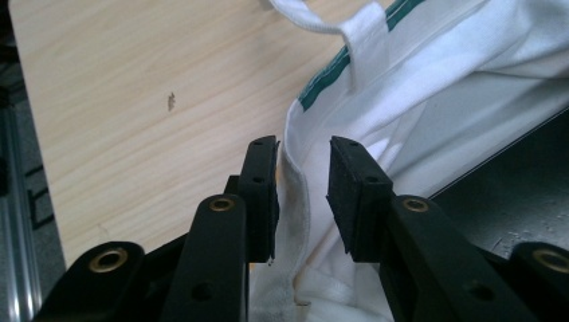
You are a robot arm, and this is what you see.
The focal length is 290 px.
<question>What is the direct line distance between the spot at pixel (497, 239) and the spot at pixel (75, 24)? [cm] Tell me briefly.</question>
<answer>Straight-line distance, the spot at pixel (497, 239) to the spot at pixel (75, 24): 35.5 centimetres.</answer>
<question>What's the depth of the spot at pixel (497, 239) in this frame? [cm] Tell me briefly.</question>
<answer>Along the camera's viewing axis, the spot at pixel (497, 239) is 11.6 centimetres out.</answer>
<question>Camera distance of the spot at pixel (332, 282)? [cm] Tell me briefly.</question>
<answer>The distance between the lens and the spot at pixel (332, 282) is 14.1 centimetres.</answer>
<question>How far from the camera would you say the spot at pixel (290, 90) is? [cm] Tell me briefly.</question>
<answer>Looking through the camera, the spot at pixel (290, 90) is about 21.5 centimetres away.</answer>
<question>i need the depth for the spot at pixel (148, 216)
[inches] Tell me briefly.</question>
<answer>Measured from the camera, the spot at pixel (148, 216) is 7.9 inches away.</answer>
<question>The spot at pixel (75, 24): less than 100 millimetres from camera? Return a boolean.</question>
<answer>false</answer>
